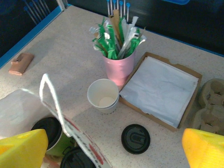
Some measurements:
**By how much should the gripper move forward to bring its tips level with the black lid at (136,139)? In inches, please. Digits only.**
9.0

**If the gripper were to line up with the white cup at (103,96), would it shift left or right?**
left

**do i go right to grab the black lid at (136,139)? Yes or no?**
yes

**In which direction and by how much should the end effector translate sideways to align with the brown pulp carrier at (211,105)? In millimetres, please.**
right by 290

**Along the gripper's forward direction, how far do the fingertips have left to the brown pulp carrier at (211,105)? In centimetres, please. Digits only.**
26.6

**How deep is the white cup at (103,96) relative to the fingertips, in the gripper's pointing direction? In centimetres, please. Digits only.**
34.6

